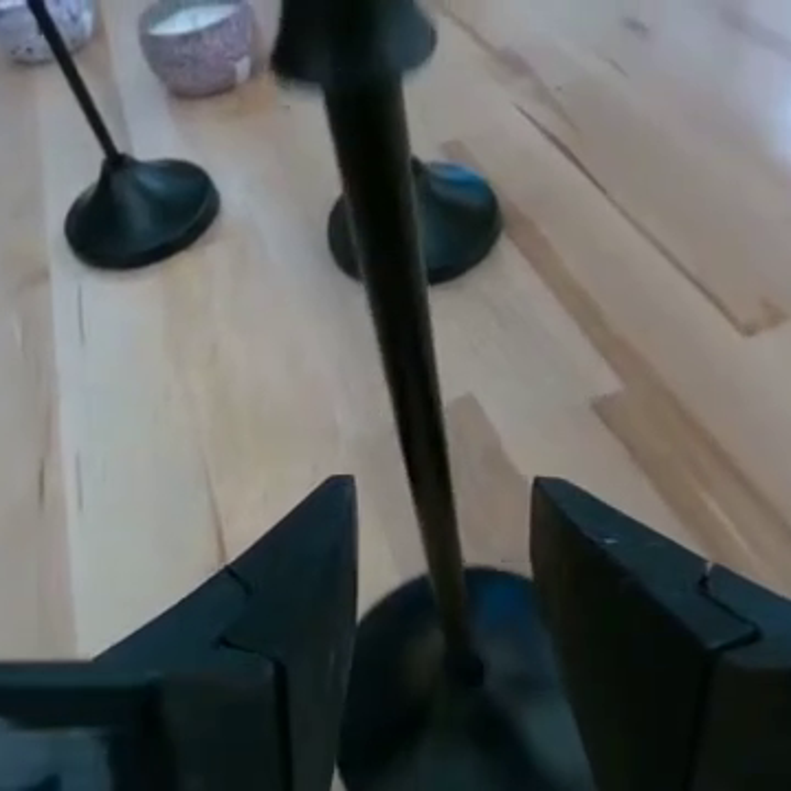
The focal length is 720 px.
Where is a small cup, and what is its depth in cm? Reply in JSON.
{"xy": [198, 31], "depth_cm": 35.7}
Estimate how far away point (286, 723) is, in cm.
5.8
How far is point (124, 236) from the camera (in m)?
0.299
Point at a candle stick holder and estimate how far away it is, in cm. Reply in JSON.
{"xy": [143, 212], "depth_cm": 30.0}
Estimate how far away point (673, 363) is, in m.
0.227
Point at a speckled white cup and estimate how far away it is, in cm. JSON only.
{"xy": [23, 36], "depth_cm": 42.7}
